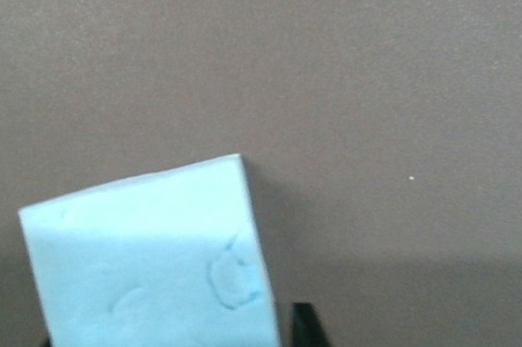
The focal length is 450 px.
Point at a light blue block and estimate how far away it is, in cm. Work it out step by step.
Pixel: (147, 263)
Edge pixels: (48, 324), (265, 273)
Apparent size = sqrt((265 - 48)^2 + (324 - 273)^2) = 223 px
True size: about 6.0 cm
Depth = focal length * true size / apparent size = 450 * 6.0 / 223 = 12.1 cm
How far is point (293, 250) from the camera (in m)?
0.17
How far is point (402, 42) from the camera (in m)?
0.16
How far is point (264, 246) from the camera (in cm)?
16.6
